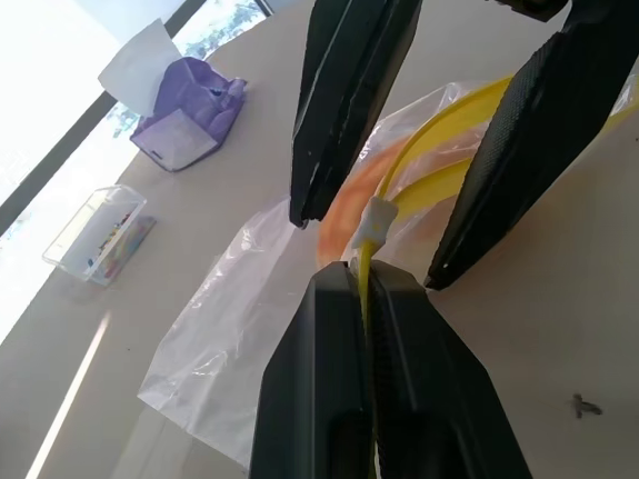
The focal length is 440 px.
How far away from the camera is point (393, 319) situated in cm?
7.0

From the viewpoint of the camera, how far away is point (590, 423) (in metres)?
0.125

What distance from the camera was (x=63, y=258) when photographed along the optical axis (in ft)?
1.486

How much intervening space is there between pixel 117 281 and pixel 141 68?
227 mm

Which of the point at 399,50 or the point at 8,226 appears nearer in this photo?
the point at 399,50

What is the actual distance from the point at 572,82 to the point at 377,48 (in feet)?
0.129

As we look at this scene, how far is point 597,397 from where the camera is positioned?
12.8cm

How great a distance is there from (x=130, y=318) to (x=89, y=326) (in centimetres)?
7.3

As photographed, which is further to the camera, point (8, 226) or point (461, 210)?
point (8, 226)

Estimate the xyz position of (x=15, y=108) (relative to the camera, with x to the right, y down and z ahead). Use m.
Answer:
(-0.511, -0.221, 0.723)

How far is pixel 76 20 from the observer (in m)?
0.791

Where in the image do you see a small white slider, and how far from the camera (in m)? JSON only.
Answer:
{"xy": [372, 222], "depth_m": 0.097}

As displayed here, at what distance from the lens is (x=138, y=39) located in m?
0.464

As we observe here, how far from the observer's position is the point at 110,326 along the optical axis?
37.2 cm

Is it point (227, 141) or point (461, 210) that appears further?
point (227, 141)

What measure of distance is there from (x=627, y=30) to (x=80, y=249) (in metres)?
0.492

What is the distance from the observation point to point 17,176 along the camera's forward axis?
721 millimetres

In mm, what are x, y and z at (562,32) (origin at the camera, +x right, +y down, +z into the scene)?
(48, -41, 87)

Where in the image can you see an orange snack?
[347,202]
